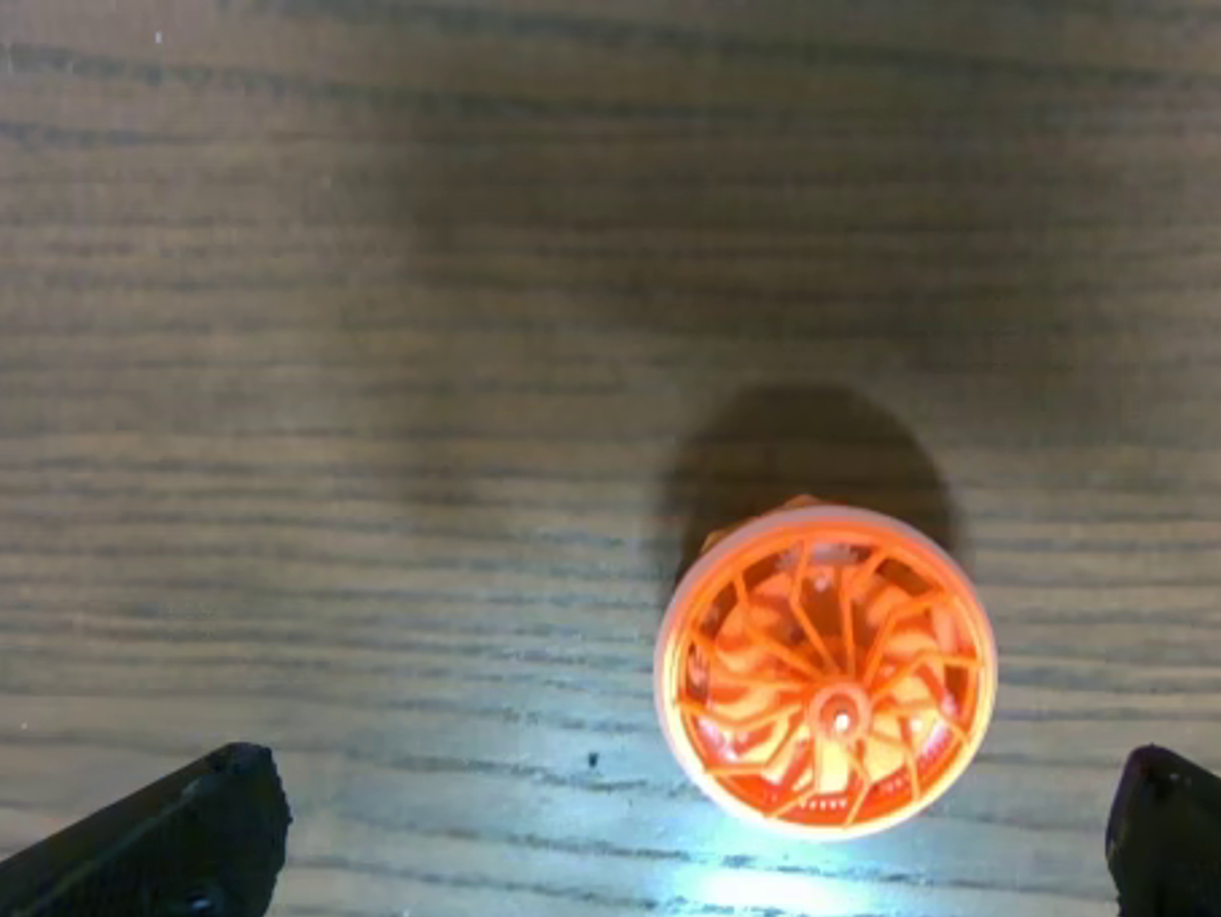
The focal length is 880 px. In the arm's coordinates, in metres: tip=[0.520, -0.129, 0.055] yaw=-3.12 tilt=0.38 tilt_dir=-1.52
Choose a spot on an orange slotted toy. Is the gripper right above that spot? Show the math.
Orange slotted toy: at (826, 660)
Spot straight below the gripper: (679, 691)
Gap right in the image ≈ 0.021 m
Gap up in the image ≈ 0.007 m
Image right, in the arm's axes = (cos(yaw), sin(yaw)) = (cos(-3.12), sin(-3.12)) = (-1.000, -0.022)
Image up, in the arm's axes = (-sin(yaw), cos(yaw)) = (0.022, -1.000)
Move = gap right × image right + gap up × image up = 0.021 × (-1.000, -0.022) + 0.007 × (0.022, -1.000) = (-0.021, -0.007) m
Target = tip + move = (0.520, -0.129) + (-0.021, -0.007) = (0.499, -0.136) m
Length of the move = √((-0.021)² + (-0.007)²) = 0.022 m
Lined up (within 0.02 m)? 0.022 ≥ 0.02, so no
